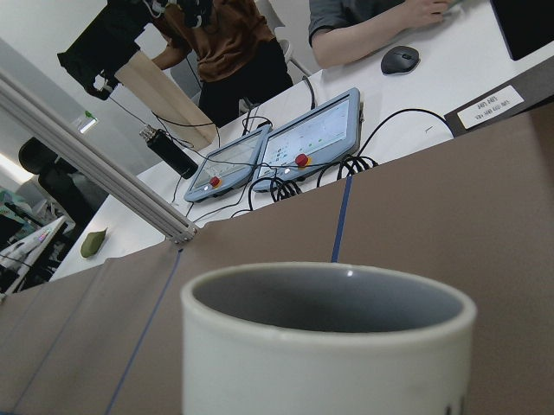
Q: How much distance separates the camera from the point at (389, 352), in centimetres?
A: Estimated at 8.3 centimetres.
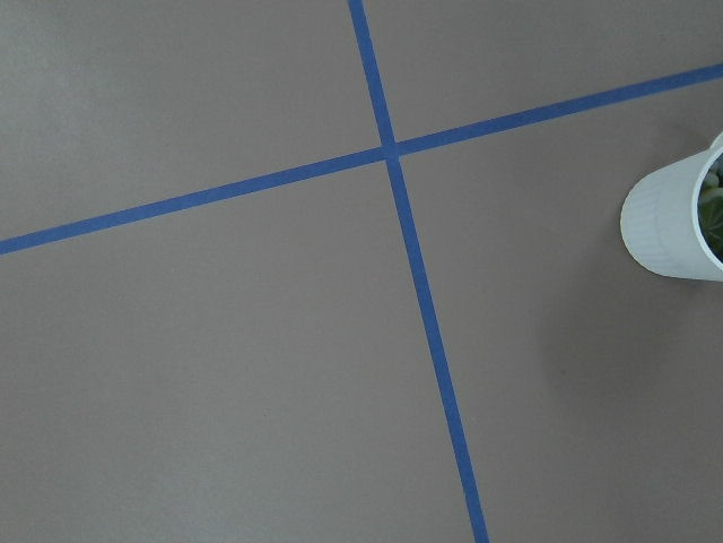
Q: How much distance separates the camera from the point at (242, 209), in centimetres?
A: Estimated at 38.5 centimetres.
